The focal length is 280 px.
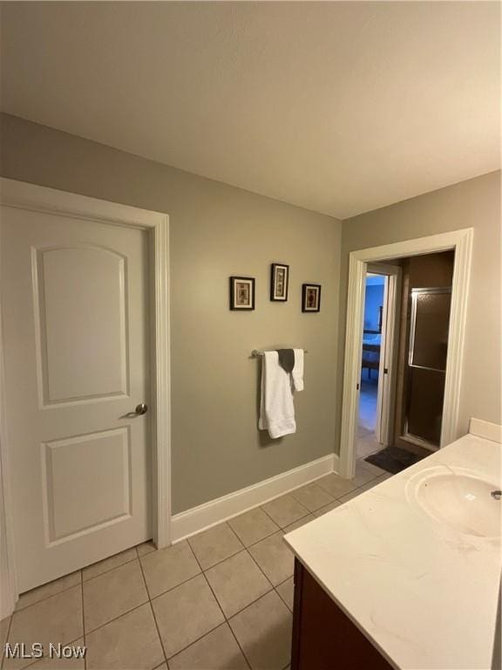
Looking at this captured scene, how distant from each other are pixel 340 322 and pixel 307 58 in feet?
6.19

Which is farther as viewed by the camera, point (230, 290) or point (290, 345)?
point (290, 345)

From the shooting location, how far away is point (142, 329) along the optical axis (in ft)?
5.48

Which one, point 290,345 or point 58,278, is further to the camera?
point 290,345

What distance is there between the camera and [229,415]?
196 centimetres

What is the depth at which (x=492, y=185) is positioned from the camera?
5.20 feet

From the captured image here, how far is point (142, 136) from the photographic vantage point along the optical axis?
1.35 meters

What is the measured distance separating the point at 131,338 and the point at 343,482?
7.14ft

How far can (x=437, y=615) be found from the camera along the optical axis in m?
0.66

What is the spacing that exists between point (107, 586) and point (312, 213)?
276 cm

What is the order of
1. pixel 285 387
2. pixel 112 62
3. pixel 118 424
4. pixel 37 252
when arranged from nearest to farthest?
1. pixel 112 62
2. pixel 37 252
3. pixel 118 424
4. pixel 285 387

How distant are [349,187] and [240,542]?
2.43 m

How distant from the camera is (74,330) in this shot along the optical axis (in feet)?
4.82

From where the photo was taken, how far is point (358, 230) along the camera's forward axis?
91.0 inches

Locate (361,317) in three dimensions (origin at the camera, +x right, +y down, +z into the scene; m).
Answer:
(0.94, -0.15, 2.38)

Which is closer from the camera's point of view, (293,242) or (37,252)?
(37,252)

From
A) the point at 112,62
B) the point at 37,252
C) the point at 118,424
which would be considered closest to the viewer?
the point at 112,62

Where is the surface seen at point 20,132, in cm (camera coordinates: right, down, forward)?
(-102, -90, 124)

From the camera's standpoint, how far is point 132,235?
160 centimetres

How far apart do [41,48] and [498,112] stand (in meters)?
1.72

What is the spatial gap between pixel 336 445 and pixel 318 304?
1.33 meters

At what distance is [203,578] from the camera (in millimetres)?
1565

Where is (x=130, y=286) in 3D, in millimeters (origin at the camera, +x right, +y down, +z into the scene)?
(-694, -278, 1604)
